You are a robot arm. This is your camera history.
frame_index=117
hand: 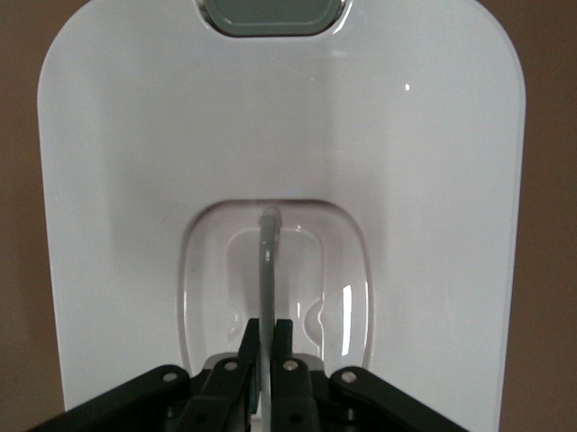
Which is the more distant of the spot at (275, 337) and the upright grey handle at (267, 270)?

The upright grey handle at (267, 270).

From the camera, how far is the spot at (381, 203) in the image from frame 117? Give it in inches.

7.8 inches.

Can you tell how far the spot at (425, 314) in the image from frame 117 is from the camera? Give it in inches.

7.9 inches.

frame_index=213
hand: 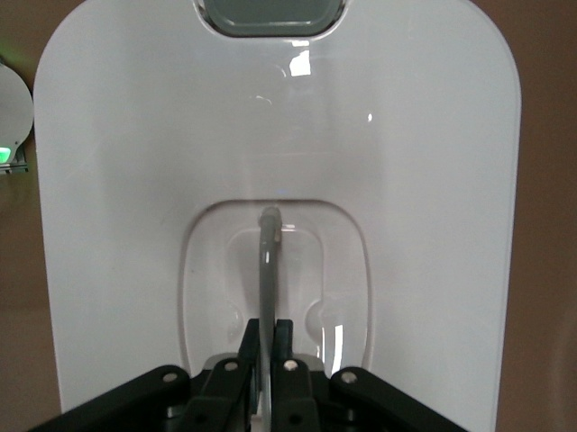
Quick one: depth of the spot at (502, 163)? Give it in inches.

6.2 inches.

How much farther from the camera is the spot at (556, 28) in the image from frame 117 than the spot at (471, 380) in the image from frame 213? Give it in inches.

5.3 inches.

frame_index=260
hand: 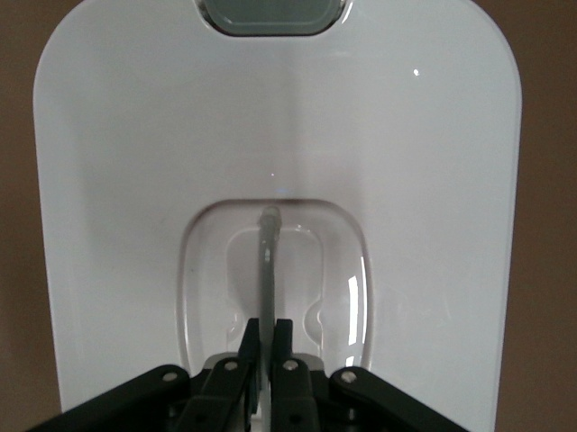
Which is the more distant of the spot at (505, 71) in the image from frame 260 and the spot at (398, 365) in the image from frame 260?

The spot at (398, 365) in the image from frame 260.

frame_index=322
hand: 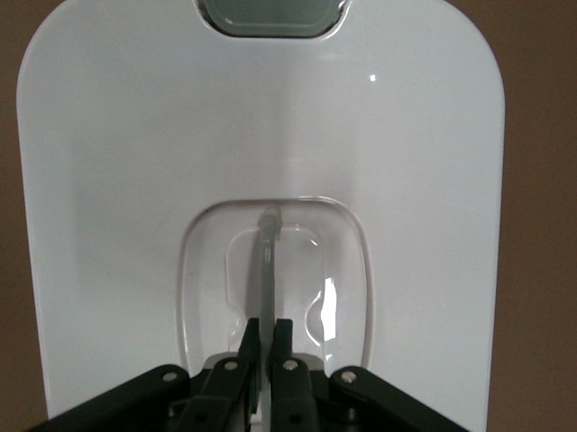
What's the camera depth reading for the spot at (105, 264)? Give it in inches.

7.1 inches.

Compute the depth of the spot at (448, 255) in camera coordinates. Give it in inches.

7.3 inches.

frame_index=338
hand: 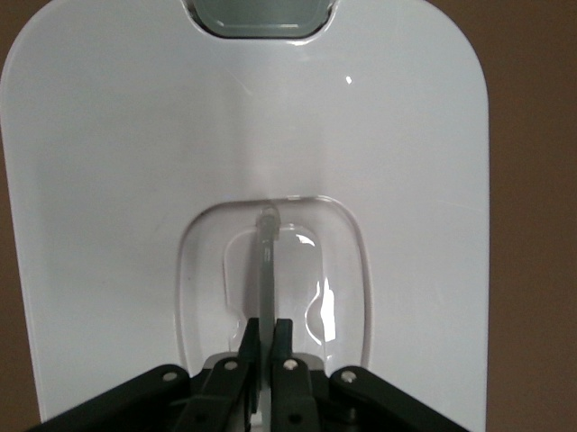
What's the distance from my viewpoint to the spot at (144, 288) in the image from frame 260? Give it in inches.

7.0 inches.

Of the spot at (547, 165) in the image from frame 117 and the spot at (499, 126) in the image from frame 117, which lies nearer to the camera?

The spot at (499, 126) in the image from frame 117.

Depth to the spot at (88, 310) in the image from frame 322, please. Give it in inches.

7.2 inches.

